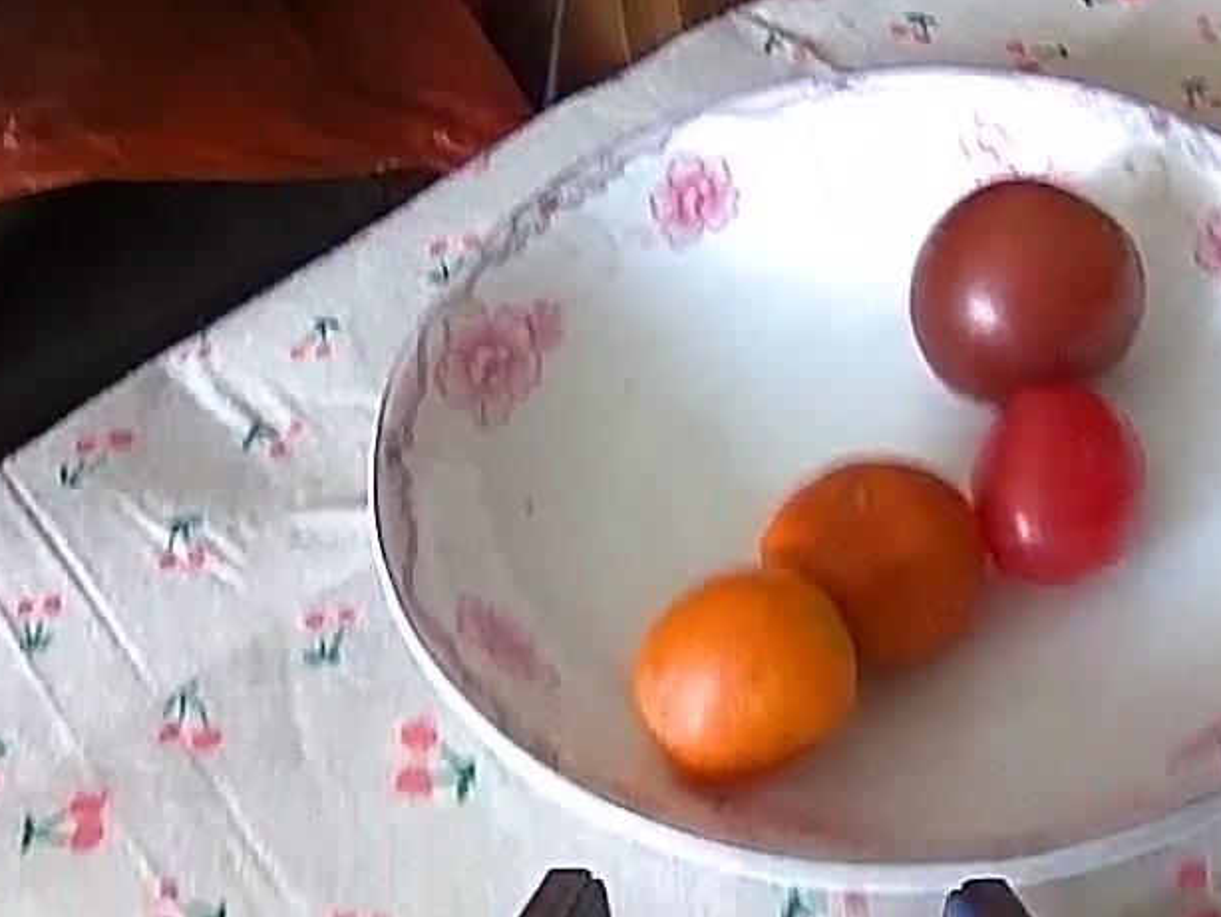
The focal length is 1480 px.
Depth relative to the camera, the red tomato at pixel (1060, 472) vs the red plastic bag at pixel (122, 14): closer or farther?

closer

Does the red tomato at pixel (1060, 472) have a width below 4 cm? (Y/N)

Y

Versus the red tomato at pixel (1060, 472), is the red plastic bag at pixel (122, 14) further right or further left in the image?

left

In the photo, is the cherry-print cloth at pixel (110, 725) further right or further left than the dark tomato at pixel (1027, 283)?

left

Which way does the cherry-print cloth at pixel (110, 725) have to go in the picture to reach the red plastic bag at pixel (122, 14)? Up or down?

up

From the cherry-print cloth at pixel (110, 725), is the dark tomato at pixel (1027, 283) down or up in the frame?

up

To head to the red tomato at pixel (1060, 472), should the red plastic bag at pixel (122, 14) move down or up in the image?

down

